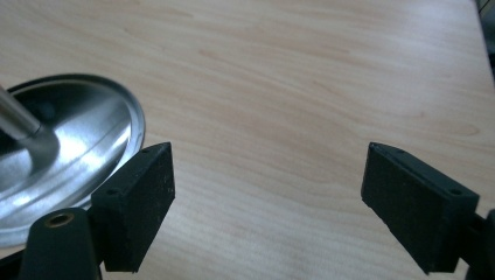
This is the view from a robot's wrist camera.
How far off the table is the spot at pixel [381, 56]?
0 cm.

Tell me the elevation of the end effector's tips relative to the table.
6 cm.

